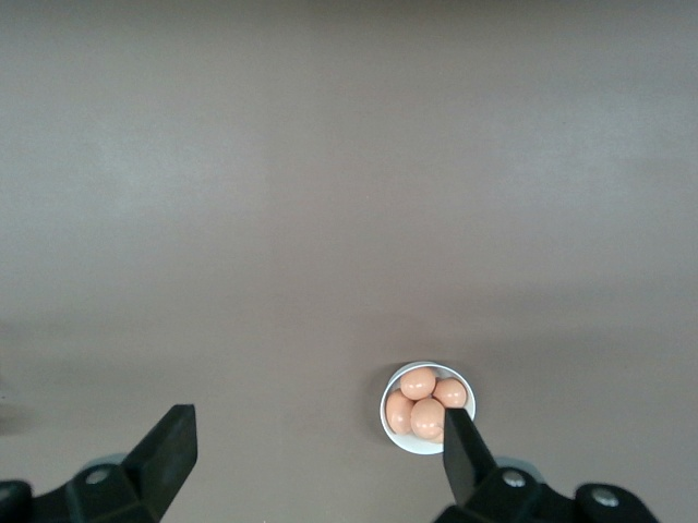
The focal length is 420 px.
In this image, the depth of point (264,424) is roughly 57 centimetres.
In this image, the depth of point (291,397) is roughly 56 centimetres.
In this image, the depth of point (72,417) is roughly 56 centimetres.
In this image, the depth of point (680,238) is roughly 55 centimetres.
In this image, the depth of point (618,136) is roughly 53 centimetres.
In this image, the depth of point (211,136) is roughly 52 centimetres.
